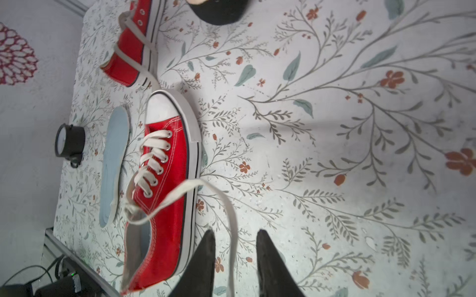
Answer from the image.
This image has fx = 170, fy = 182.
In photo terms, if a rope tied to the blue-grey insole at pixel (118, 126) is pulled rightwards, does the blue-grey insole move toward the centre or away from the centre?
toward the centre
If the gripper must move away from the blue-grey insole, should it shift left or right in this view?
right
Would nudging the shoe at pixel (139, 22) a little to the left in the camera's view make the gap between the shoe and the gripper larger or smaller?
larger
Would cropping away the right half of this picture keep the shoe in view?
yes
